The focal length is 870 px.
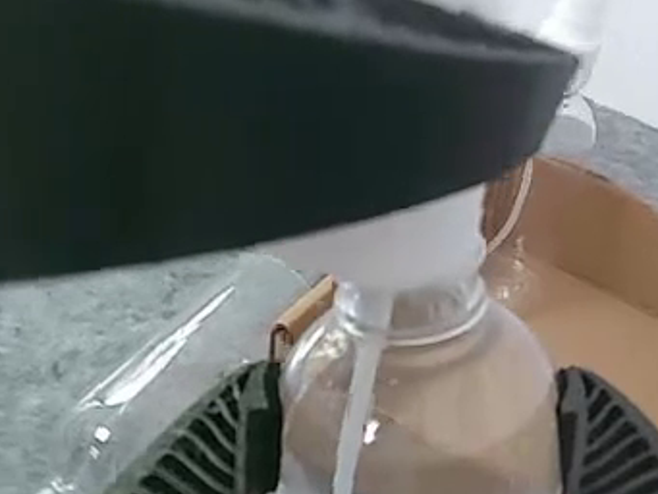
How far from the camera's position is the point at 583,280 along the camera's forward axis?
1.280 ft

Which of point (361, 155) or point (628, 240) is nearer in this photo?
point (361, 155)

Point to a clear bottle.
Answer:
(415,411)

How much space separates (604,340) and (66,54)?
0.341 meters

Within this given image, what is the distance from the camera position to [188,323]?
35.6cm

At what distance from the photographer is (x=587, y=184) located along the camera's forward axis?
364 millimetres

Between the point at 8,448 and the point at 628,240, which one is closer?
the point at 8,448

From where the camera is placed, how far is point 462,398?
118mm

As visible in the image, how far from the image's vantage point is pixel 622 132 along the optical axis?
1.662ft

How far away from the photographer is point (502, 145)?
8.0 centimetres

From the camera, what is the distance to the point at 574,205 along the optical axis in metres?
0.374

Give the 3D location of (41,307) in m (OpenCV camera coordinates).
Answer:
(-0.109, 0.023, 0.358)

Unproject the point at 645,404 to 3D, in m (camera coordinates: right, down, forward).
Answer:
(0.126, 0.063, 0.338)

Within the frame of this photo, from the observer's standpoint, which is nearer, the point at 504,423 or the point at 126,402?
the point at 504,423

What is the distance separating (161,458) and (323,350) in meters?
0.028

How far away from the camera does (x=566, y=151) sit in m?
0.327

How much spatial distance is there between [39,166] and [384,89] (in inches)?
1.02

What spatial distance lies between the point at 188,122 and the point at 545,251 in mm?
356
